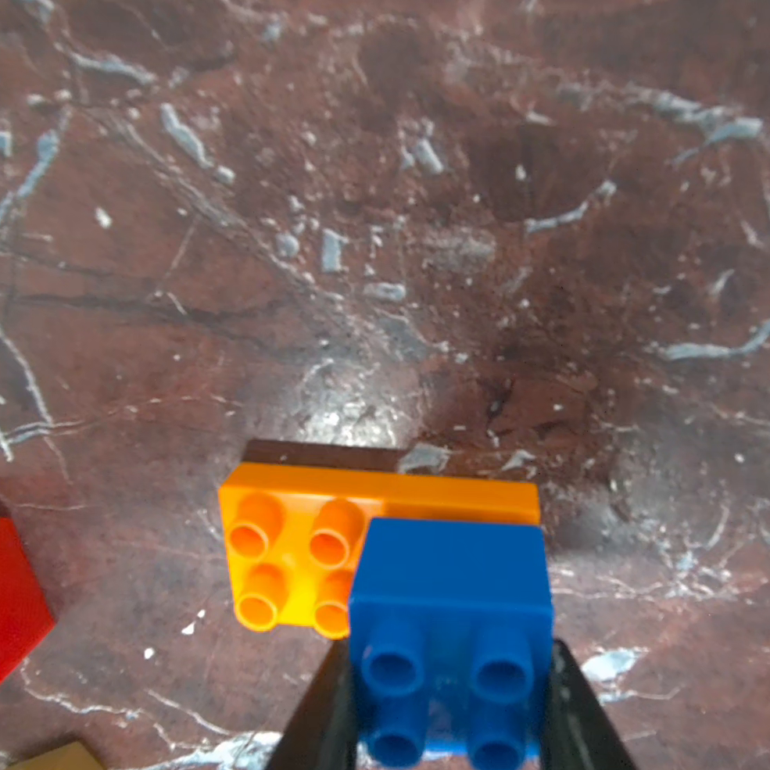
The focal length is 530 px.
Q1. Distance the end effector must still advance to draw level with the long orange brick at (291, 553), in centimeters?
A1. 1.8

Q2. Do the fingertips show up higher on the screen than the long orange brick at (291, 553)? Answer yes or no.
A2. no

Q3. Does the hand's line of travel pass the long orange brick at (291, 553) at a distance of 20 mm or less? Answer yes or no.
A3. no

